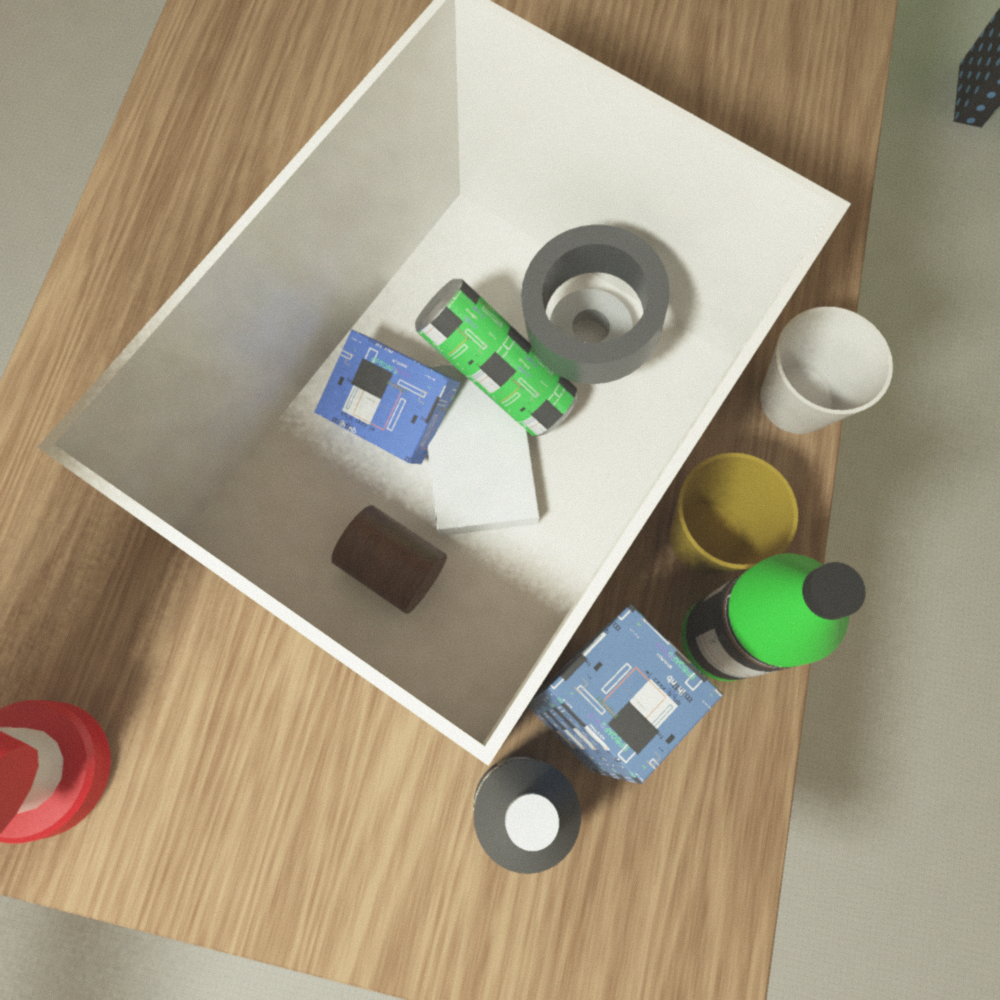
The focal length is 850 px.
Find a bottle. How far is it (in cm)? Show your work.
Position in the image: (772, 617)
Edges: (760, 562), (787, 668)
Span in the image = sqrt((787 - 760)**2 + (668 - 562)**2) = 109 px
Real span ~ 6.6 cm
Distance = focal length * real span / span in the image = 850 * 6.6 / 109 = 51.5 cm
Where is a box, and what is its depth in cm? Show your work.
Position in the image: (480, 465)
Edges: (428, 452), (527, 440)
Span in the image = sqrt((527 - 428)**2 + (452 - 440)**2) = 100 px
Real span ~ 8.0 cm
Distance = focal length * real span / span in the image = 850 * 8.0 / 100 = 68.0 cm
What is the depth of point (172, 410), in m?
0.554
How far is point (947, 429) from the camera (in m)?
1.626
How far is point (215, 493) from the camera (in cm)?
68.2
